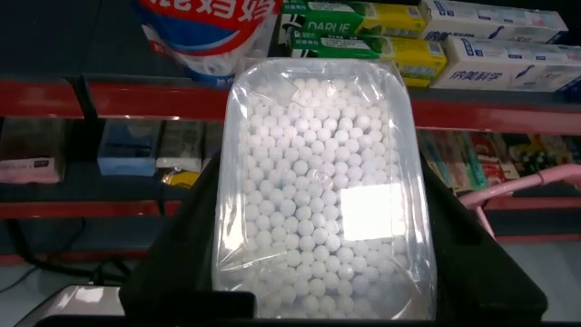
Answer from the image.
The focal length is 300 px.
Pixel 572,122 and pixel 326,22: distance, in cm? Reply in plain English.

About 41.1 centimeters apart.

Find the depth of pixel 572,122. Report lengths in cm. Reply in plain English.

Pixel 572,122 sits about 44.7 centimeters away.

Which one's further back, pixel 49,91 or pixel 55,153? Reply in plain English.

It would be pixel 55,153.

Can you tell how far pixel 326,22 is from the camera, in cm? Reply in plain English.

Its depth is about 35.6 centimeters.

